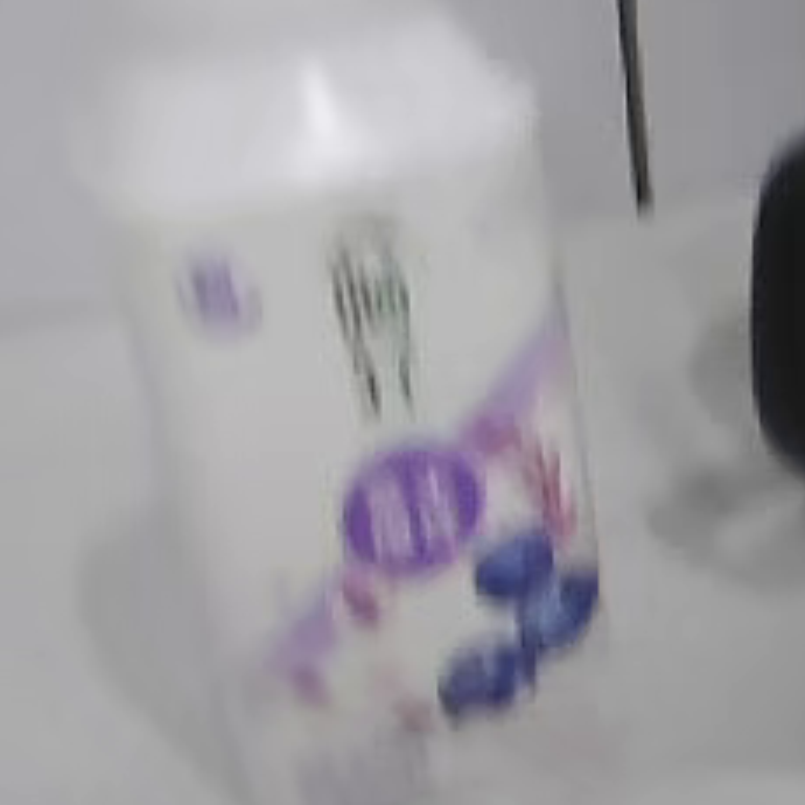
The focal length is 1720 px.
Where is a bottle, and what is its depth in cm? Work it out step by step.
Location: (313, 169)
Edge pixels: (149, 375), (554, 279)
Apparent size = √((554 − 149)² + (375 − 279)²) = 416 px
True size ≈ 5.2 cm
Distance = focal length × true size / apparent size = 1720 × 5.2 / 416 = 21.5 cm
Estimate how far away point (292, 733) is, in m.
0.229
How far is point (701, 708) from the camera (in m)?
0.255
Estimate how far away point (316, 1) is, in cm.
19.7
